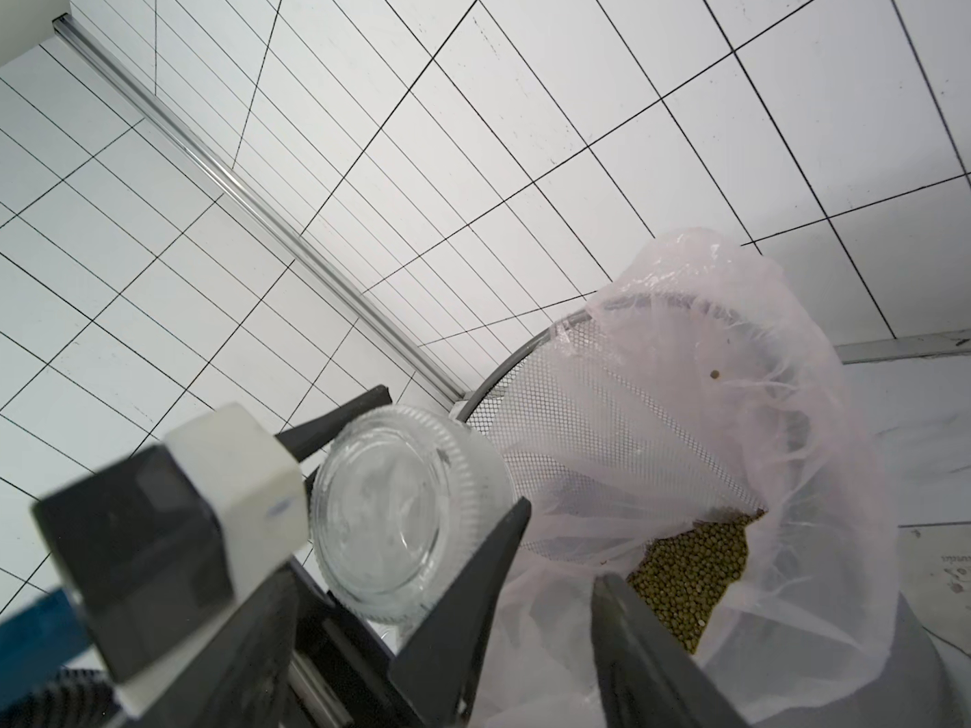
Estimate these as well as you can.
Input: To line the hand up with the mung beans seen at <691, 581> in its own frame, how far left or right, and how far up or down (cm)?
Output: right by 19.4; down by 23.3
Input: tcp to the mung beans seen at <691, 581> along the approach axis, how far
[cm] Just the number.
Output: 18.2
